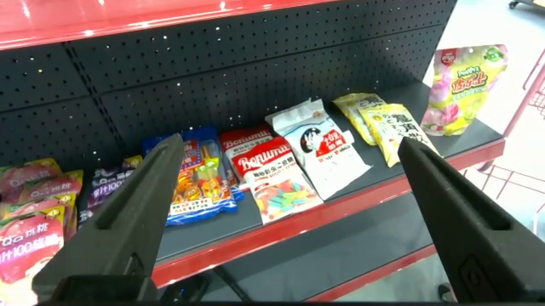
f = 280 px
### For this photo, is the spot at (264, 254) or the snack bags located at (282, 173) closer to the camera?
the snack bags located at (282, 173)

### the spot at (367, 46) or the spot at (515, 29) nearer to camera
the spot at (367, 46)

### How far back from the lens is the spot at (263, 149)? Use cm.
approximately 59.1 cm

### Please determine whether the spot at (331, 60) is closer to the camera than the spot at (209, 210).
no

